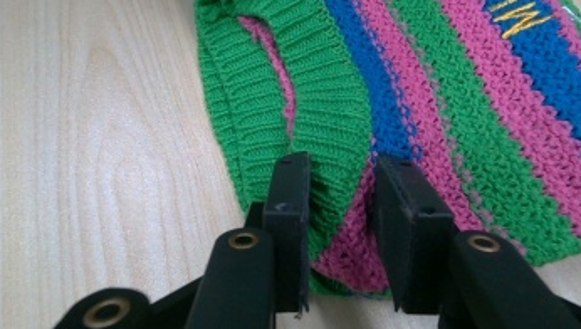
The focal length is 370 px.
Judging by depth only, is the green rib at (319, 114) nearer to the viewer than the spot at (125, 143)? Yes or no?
Yes
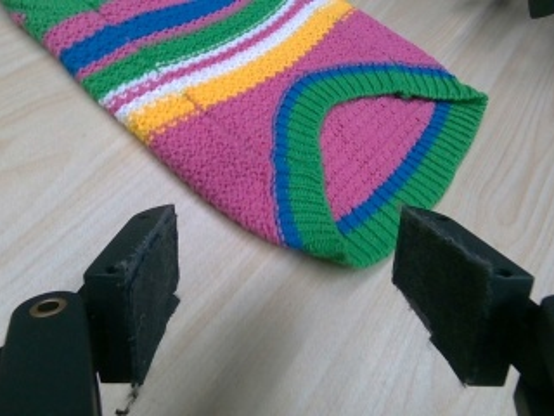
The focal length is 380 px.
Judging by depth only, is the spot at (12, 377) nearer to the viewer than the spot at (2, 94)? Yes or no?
Yes
